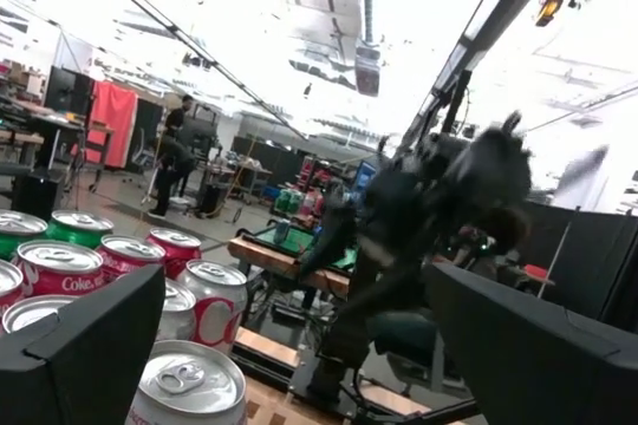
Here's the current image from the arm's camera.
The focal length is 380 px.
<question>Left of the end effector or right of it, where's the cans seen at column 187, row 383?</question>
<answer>To line up with the cans seen at column 187, row 383, the gripper must shift left.</answer>
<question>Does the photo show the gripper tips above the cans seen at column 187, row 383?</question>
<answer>Yes.</answer>
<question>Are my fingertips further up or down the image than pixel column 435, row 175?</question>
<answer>The fingertips are further down in the image.</answer>
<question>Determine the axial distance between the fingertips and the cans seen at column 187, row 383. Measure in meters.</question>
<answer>Along where the gripper points, the separation between its tips and the cans seen at column 187, row 383 is 0.04 meters.</answer>
